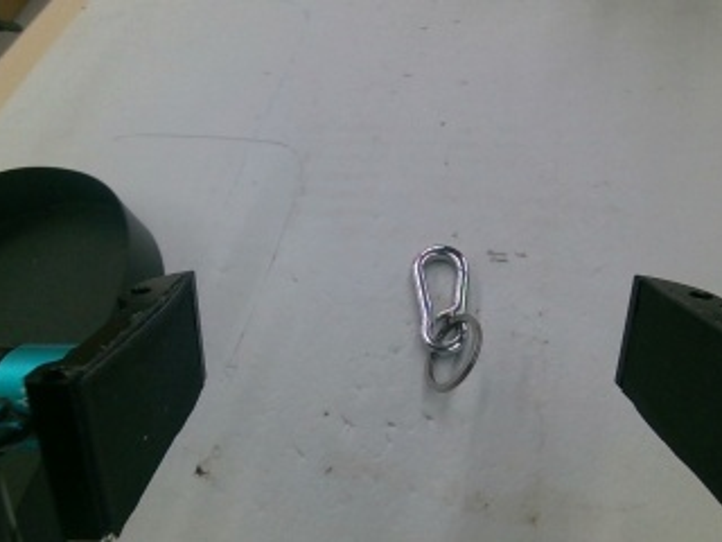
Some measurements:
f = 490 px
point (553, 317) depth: 190 mm
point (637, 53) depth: 253 mm
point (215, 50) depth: 324 mm
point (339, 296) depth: 213 mm
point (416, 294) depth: 206 mm
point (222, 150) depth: 274 mm
